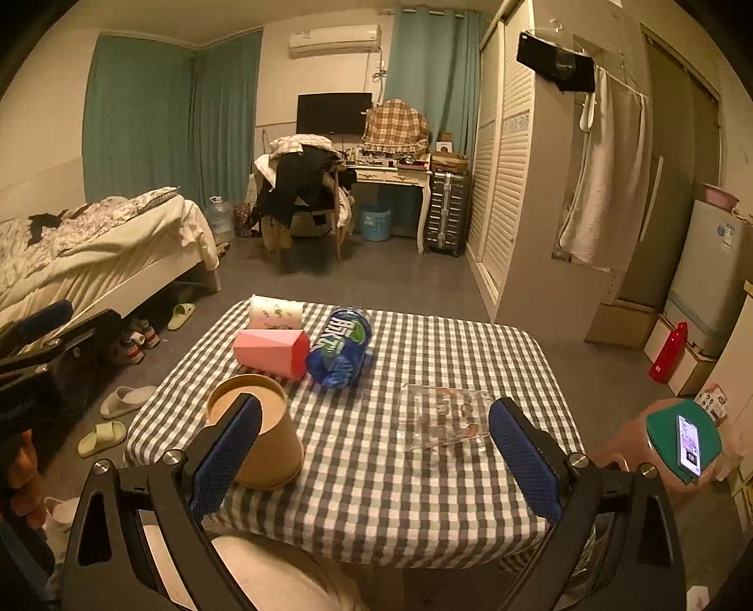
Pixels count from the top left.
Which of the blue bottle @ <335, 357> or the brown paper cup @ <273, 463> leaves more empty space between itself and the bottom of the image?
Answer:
The blue bottle.
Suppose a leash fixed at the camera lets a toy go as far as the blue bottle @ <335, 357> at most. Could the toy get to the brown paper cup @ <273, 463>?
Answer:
Yes.
